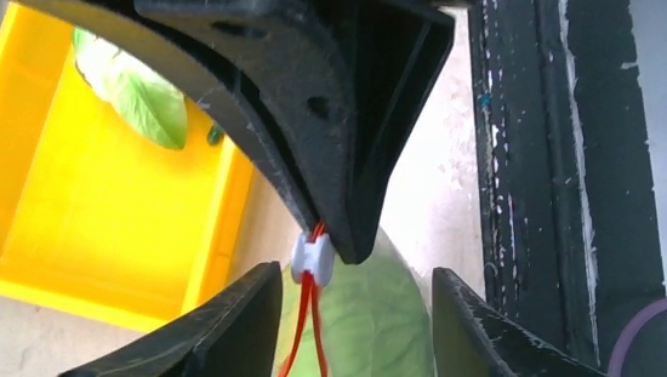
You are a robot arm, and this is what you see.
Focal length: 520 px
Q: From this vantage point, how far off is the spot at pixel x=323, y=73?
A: 3.6 inches
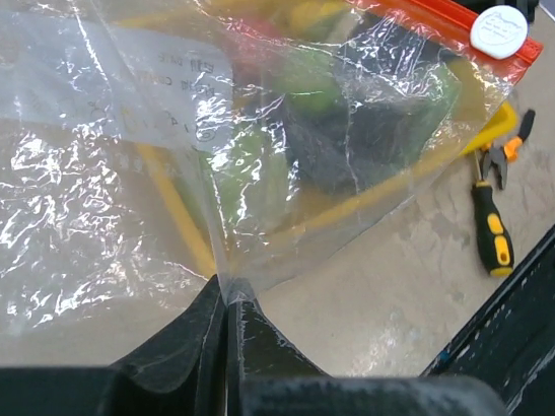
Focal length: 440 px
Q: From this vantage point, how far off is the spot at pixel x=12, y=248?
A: 13.6 inches
